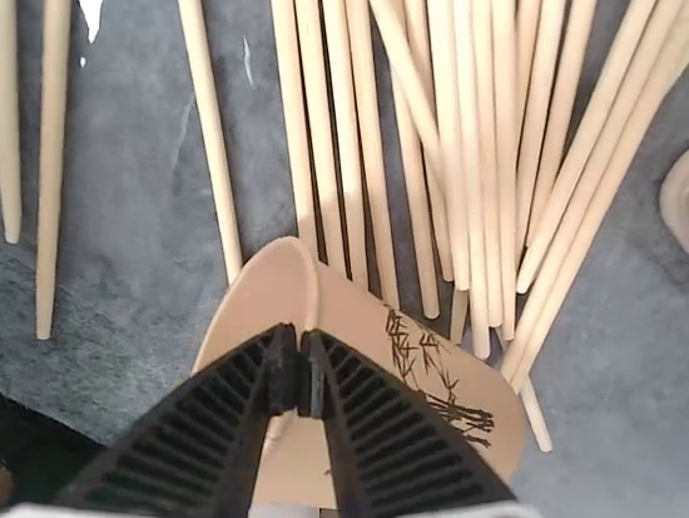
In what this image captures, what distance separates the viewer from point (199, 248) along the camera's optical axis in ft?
0.62

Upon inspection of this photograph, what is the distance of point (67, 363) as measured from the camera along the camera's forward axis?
0.706 ft

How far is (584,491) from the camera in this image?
25.6 centimetres

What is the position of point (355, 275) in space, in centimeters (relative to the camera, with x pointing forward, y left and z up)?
(18.1, -0.3, -0.5)

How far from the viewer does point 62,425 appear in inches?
9.23

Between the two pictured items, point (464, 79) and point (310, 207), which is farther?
point (310, 207)

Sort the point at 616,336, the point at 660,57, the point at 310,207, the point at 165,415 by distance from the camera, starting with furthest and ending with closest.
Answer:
the point at 616,336
the point at 310,207
the point at 660,57
the point at 165,415

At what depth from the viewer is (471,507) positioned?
0.08 metres

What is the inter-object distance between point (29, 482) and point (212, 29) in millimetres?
212

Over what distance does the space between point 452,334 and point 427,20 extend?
0.11 metres

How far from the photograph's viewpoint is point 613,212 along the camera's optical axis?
0.594ft

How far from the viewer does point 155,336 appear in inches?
8.26

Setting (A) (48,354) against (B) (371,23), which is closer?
(B) (371,23)

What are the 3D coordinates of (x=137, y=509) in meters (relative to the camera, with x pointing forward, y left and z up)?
(0.081, 0.030, -0.036)

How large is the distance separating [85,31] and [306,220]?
7.9 cm

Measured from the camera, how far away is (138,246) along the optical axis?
7.39 inches

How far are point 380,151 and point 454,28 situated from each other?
4.1 centimetres

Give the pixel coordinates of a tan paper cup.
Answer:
(431, 390)
